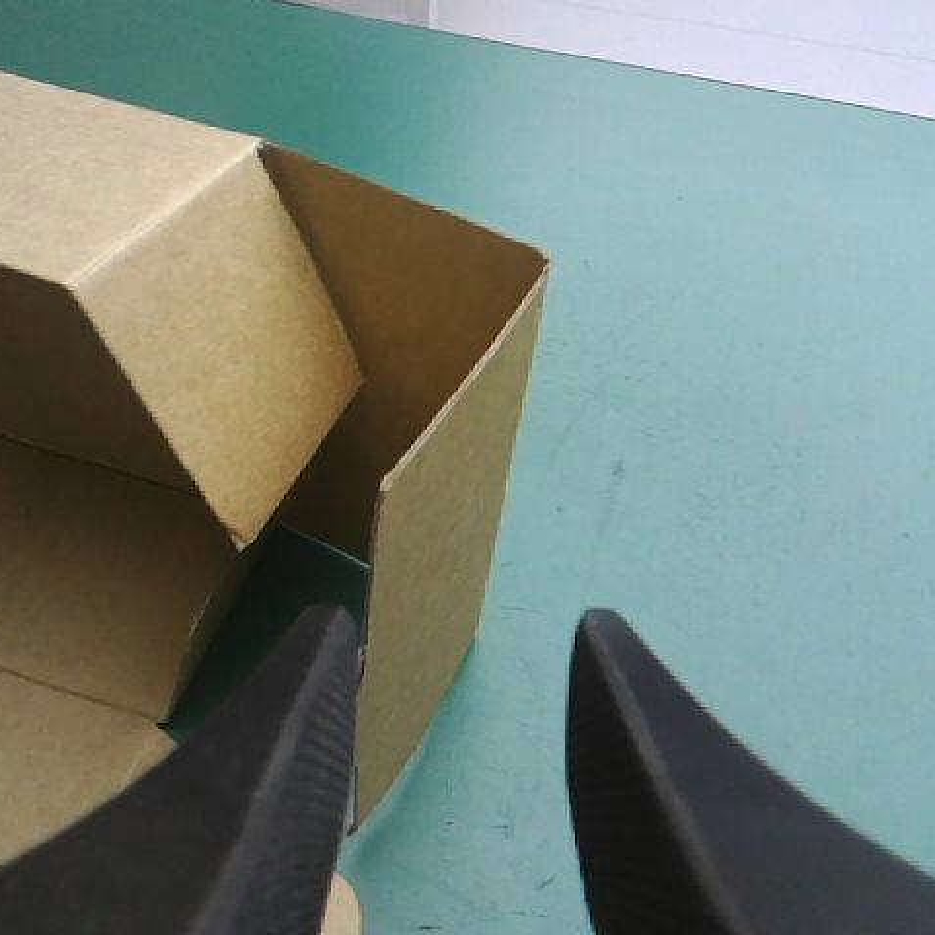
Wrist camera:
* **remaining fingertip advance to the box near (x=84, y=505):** 27.8 centimetres
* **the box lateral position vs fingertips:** left by 16.2 centimetres
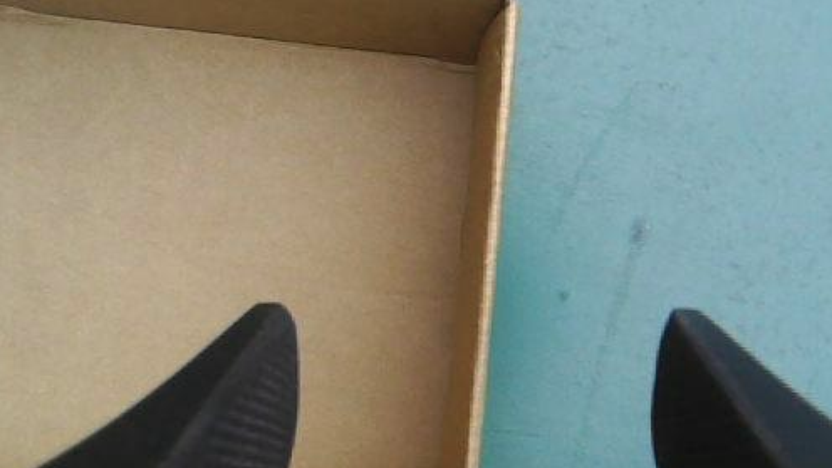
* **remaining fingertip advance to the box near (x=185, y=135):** 19.2 centimetres
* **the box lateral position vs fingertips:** left by 10.8 centimetres
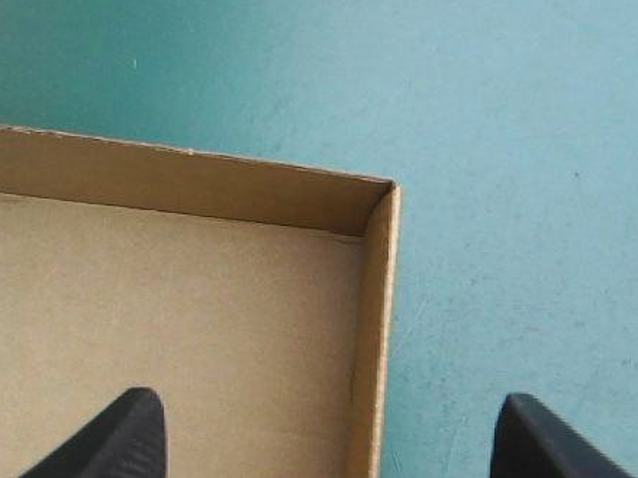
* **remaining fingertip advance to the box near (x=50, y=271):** 19.8 centimetres
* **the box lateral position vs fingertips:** left by 12.4 centimetres
